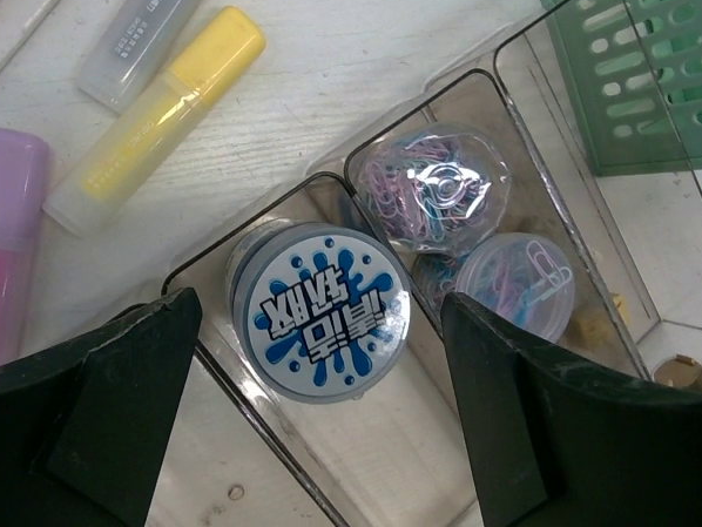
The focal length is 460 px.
Operator: If the wrist camera rolled 180 degrees about its lens axis, on which side of the grey marker at pixel [144, 28] would the purple highlighter at pixel [4, 234] appear, right or left?
Robot: Right
Operator: If the purple highlighter at pixel [4, 234] and the grey marker at pixel [144, 28] are sorted by x with reverse=False, which ends up last, the purple highlighter at pixel [4, 234] or the grey marker at pixel [144, 28]?
Robot: The grey marker
Operator: Where should a robot be, left or right of the yellow highlighter at pixel [156, 116], to push it away from the side edge of the picture it's nearest?
Robot: Left
Operator: In a sideways sweep starting at the far right edge of the camera view, does the gripper line up with the yellow highlighter at pixel [156, 116] after or before its current spot?
Robot: After
